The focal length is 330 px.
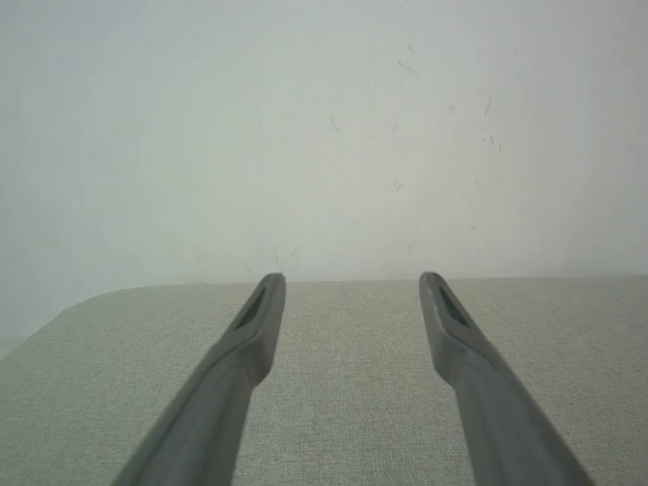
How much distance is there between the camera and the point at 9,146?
618mm

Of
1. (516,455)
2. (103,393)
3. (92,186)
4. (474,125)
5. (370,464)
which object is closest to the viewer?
(516,455)

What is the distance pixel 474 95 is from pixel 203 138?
0.472 m

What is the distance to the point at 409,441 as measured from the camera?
0.248 meters

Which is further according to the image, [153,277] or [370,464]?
[153,277]

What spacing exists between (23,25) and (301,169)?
48.8 centimetres

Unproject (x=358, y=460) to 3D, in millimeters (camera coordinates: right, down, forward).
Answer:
(24, 156, 240)

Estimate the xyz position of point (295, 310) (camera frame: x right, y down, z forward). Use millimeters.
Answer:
(-35, 87, 439)

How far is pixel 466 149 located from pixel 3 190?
849mm

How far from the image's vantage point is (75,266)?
0.705 meters

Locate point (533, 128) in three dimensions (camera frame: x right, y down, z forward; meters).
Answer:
(0.377, -0.207, 0.552)

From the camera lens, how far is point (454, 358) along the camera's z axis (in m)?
0.075

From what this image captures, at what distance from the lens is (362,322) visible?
0.400 meters

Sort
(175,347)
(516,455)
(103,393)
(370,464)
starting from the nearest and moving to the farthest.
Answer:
(516,455)
(370,464)
(103,393)
(175,347)

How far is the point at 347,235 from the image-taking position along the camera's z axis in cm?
65.1

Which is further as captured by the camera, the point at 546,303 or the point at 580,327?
the point at 546,303

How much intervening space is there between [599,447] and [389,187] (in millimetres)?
471

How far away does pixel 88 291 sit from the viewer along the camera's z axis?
72.6cm

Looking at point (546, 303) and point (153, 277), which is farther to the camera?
point (153, 277)

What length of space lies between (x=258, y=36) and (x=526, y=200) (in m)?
0.560

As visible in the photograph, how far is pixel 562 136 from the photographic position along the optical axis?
1.819 ft

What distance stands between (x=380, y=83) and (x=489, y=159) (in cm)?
24.2

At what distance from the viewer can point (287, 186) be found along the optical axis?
0.619 meters
